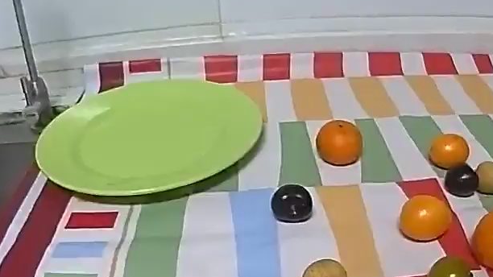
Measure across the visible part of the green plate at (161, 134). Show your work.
Actual size ≈ 21.8 cm
Opposite edges: (36, 158), (260, 116)
Apparent size = √((260 − 36)² + (158 − 116)²) = 228 px
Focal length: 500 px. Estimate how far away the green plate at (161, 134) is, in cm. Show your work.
Distance from the camera = focal length × actual size / apparent size = 500 × 21.8 / 228 = 47.8 cm
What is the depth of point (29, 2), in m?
0.59
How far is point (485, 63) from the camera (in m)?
0.59
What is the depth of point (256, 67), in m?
0.61
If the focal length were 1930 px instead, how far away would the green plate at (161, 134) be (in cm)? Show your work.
Distance from the camera = focal length × actual size / apparent size = 1930 × 21.8 / 228 = 184.5 cm
